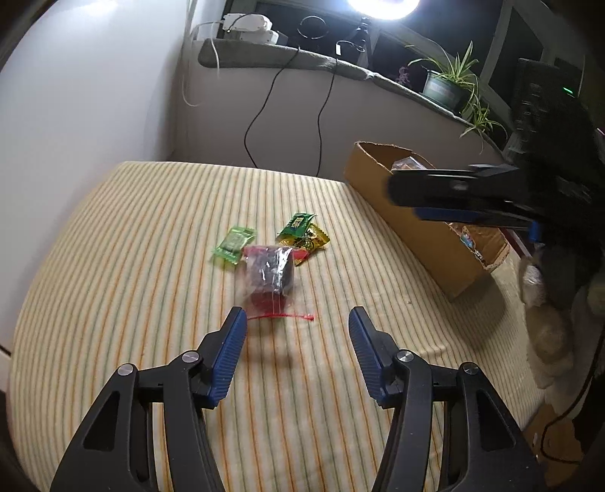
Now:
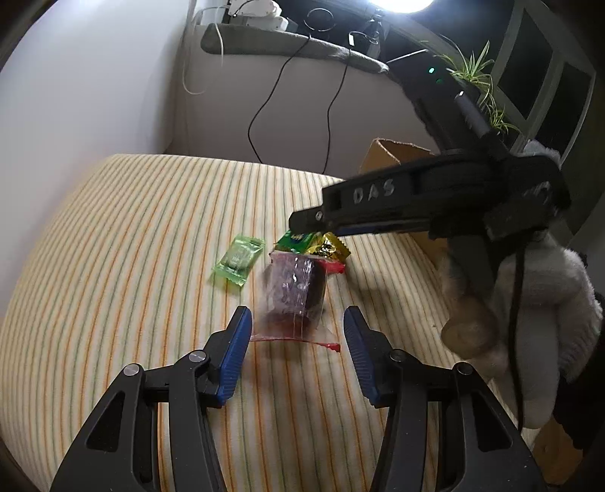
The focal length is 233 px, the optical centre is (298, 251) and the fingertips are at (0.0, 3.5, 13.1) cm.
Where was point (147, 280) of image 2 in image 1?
[159, 259]
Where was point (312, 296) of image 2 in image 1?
[285, 277]
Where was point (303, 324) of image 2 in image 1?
[280, 301]
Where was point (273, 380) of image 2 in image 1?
[262, 354]
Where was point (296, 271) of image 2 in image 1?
[268, 259]
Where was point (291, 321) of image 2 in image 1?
[269, 300]
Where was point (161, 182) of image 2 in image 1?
[168, 184]
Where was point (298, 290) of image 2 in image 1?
[272, 273]
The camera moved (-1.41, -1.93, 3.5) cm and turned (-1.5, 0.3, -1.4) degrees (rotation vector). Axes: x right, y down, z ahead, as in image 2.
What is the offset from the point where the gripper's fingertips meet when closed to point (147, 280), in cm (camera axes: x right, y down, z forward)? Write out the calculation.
In image 1: (159, 259)
Lens distortion: too large to triangulate
Estimated depth ≈ 13.5 cm
Right of the camera ≈ -10.4 cm
Down from the camera ≈ 2.0 cm
Offset = (right, down, depth) - fingertips = (-10.4, 2.0, 13.5) - (0.0, 3.5, 13.1) = (-10.4, -1.5, 0.4) cm
If I closed now, would that point be between the fingertips? no
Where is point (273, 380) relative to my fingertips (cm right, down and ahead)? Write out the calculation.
In image 1: (262, 354)
Lens distortion: too large to triangulate
Estimated depth ≈ 11.9 cm
Right of the camera ≈ -1.4 cm
Down from the camera ≈ 7.5 cm
Offset = (right, down, depth) - fingertips = (-1.4, 7.5, 11.9) - (0.0, 3.5, 13.1) = (-1.4, 4.0, -1.2) cm
If I closed now, would that point be between the fingertips? no
